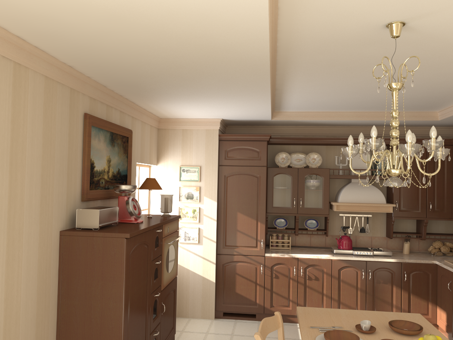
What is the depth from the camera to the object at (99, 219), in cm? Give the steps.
Edges: (76, 218), (118, 218)
Actual size across the view ≈ 32.1 cm
Apparent size = 118 - 76 = 42 px
Focal length ≈ 390 px
Depth = focal length · actual size / apparent size = 390 · 32.1 / 42 = 298.1 cm
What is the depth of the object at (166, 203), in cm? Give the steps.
Edges: (166, 194), (166, 215)
Actual size across the view ≈ 22.1 cm
Apparent size = 215 - 194 = 21 px
Depth = focal length · actual size / apparent size = 390 · 22.1 / 21 = 410.4 cm
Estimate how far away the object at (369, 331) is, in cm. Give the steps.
Edges: (355, 327), (375, 330)
Actual size across the view ≈ 13.4 cm
Apparent size = √((375 - 355)² + (330 - 327)²) = 20 px
Depth = focal length · actual size / apparent size = 390 · 13.4 / 20 = 261.3 cm
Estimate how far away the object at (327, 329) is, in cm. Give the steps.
Edges: (319, 330), (351, 330)
Actual size across the view ≈ 21.1 cm
Apparent size = 351 - 319 = 32 px
Depth = focal length · actual size / apparent size = 390 · 21.1 / 32 = 257.2 cm
